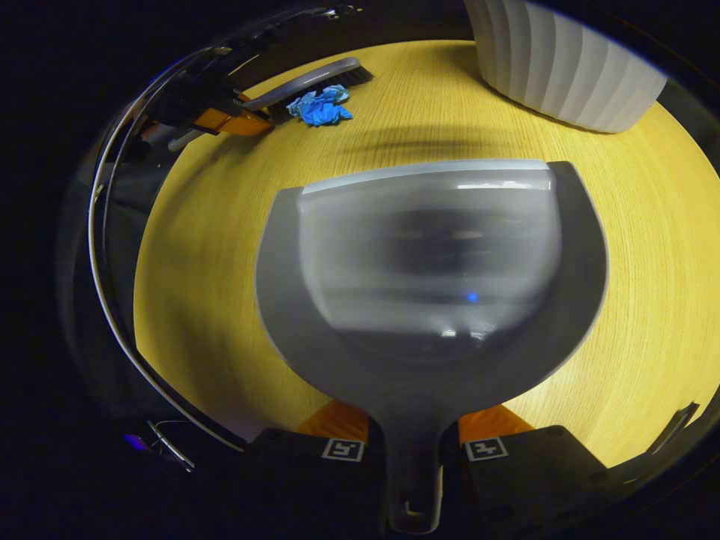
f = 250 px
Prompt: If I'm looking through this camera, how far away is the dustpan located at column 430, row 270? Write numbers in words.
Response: Thirteen centimetres.

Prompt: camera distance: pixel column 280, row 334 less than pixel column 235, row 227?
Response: Yes.

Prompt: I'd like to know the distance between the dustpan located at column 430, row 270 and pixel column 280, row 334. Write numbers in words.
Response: Ten centimetres.

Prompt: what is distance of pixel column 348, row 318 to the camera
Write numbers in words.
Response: Fifteen centimetres.

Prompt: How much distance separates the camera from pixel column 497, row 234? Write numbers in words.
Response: Twelve centimetres.

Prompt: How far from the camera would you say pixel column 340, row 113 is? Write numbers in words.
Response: Eighteen centimetres.

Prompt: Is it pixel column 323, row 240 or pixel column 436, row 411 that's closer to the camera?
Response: Pixel column 436, row 411.

